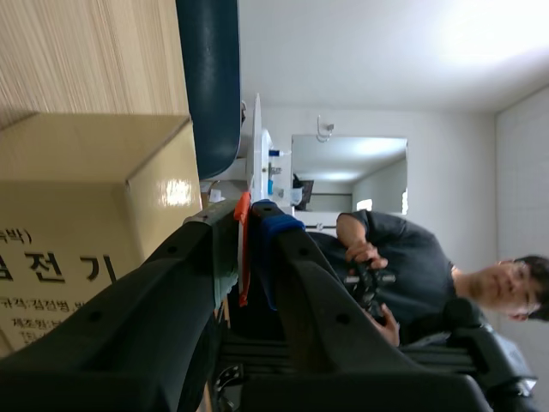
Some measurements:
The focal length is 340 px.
(1) how far away is the point at 418,81 from the point at 401,147
(A) 2.0 m (B) 3.5 m (C) 0.6 m (D) 1.1 m
Solution: C
(2) Seen from the camera, which is farther off, the point at 418,81 or the point at 319,208?
(A) the point at 418,81 (B) the point at 319,208
Solution: B
(3) What's the distance to the point at 413,173 from the camera position?
(A) 2.6 m (B) 4.3 m (C) 1.6 m
Solution: A
(4) Which of these two is further from the camera: the point at 429,102, the point at 59,282?
(A) the point at 429,102 (B) the point at 59,282
Solution: A
(5) Report the depth difference of the point at 401,147 with respect to the point at 272,65.
(A) 0.4 m (B) 0.6 m
Solution: B
(6) Measure the point at 319,208 to the point at 272,65, straight line.
(A) 0.7 m (B) 1.4 m
Solution: B
